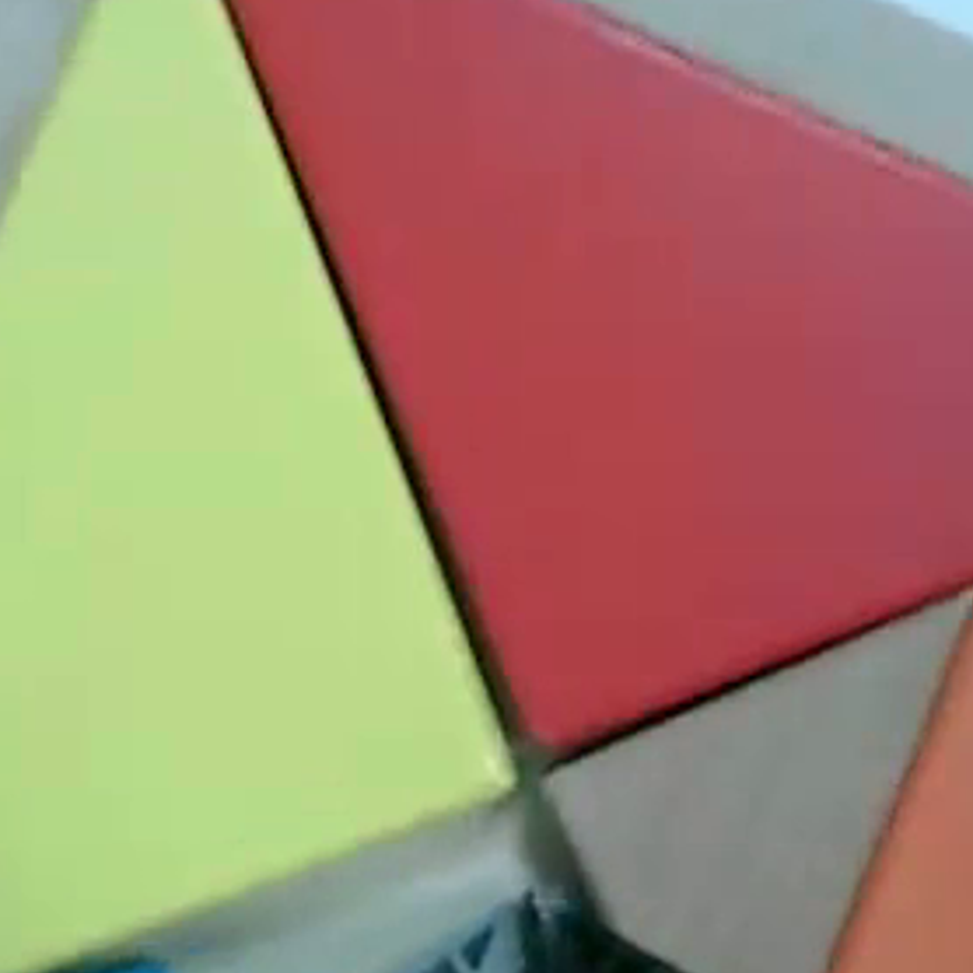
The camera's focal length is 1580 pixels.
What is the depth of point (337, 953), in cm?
12.7
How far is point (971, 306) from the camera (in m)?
0.12
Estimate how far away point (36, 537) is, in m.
0.12
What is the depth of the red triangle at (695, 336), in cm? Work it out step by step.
Actual span: about 5.1 cm
Endpoints: (518, 720), (799, 113)
Span in pixels = sqrt((799 - 518)^2 + (720 - 113)^2) = 669 px
Depth = focal length * actual span / span in pixels = 1580 * 5.1 / 669 = 12.0 cm
